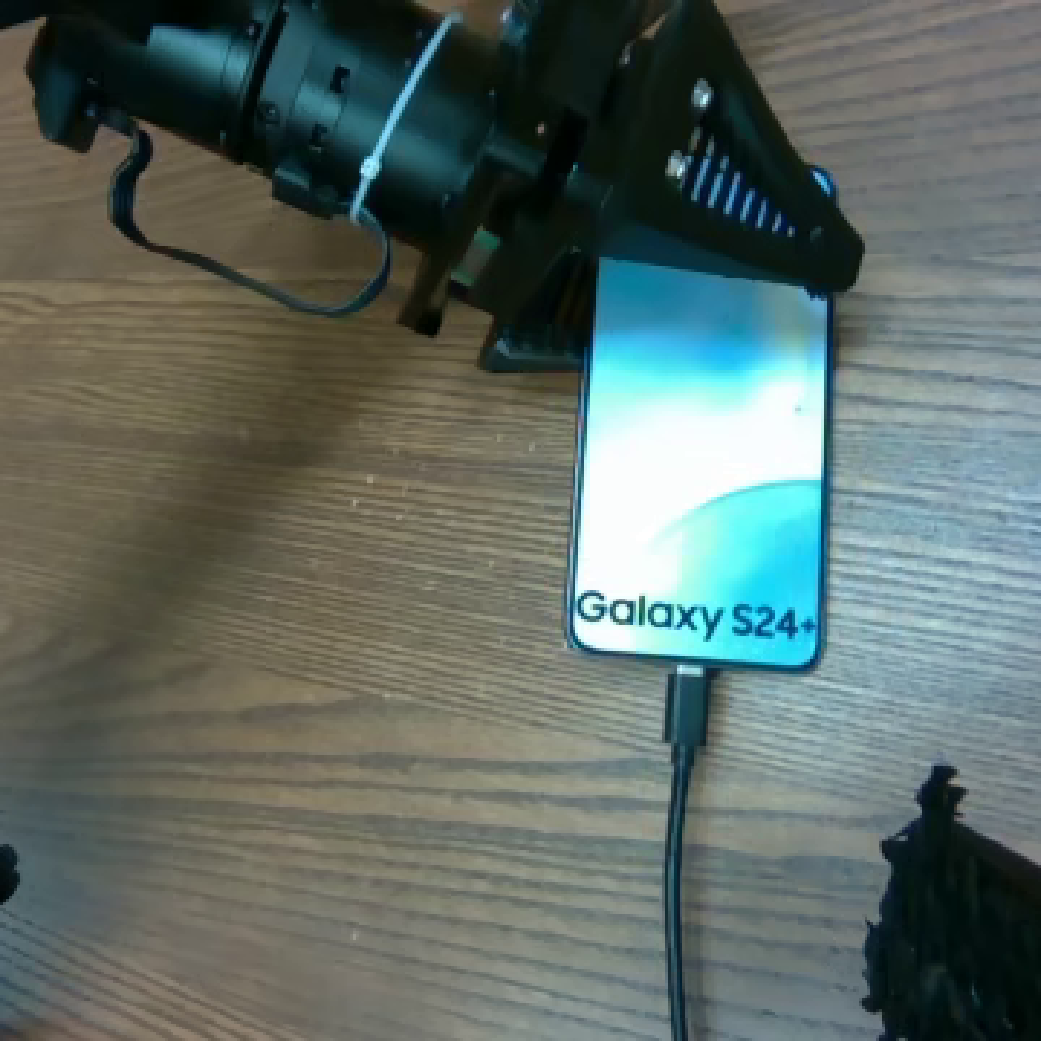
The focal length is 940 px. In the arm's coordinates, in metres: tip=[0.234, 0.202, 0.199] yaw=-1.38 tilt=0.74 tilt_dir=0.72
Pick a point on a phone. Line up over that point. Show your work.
Phone: pixel (704, 406)
Going straight down, the gripper lands at: (737, 753)
Offset right in the image ~ -0.002 m
Offset up in the image ~ 0.106 m
Image right, in the arm's axes = (cos(yaw), sin(yaw)) = (cos(-1.38), sin(-1.38)) = (0.190, -0.982)
Image up, in the arm's axes = (-sin(yaw), cos(yaw)) = (0.982, 0.190)
Move = offset right * image right + offset up * image up = -0.002 * (0.190, -0.982) + 0.106 * (0.982, 0.190) = (0.104, 0.022) m
Target = tip + move = (0.234, 0.202) + (0.104, 0.022) = (0.338, 0.224) m
Length of the move = sqrt(0.104**2 + 0.022**2) = 0.106 m
Lined up before moving (within 0.02 m)? 0.106 >= 0.02, so no
